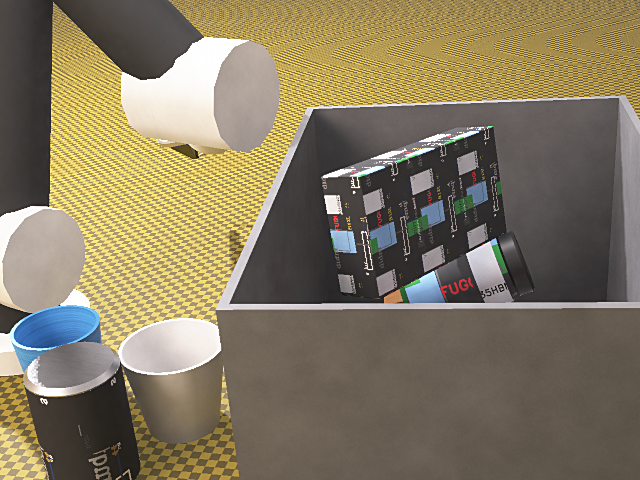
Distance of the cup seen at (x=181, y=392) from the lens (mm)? 765
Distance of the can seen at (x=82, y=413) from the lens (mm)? 696
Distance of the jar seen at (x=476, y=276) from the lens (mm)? 774
